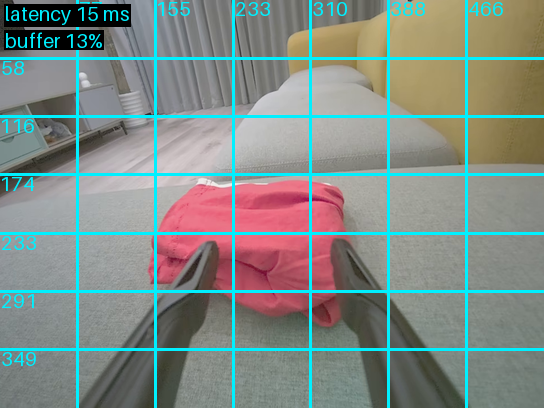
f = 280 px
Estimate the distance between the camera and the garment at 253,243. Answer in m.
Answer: 0.19
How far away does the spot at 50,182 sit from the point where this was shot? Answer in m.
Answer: 1.87
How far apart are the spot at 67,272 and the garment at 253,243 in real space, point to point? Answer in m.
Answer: 0.22
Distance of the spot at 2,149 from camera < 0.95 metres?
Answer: no
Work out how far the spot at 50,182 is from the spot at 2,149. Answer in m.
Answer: 0.35
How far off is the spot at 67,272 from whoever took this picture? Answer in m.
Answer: 0.27
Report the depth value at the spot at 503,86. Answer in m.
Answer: 0.49
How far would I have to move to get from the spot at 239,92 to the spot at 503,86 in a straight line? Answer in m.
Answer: 3.45
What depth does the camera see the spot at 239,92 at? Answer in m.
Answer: 3.63
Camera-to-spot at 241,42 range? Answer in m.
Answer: 3.38
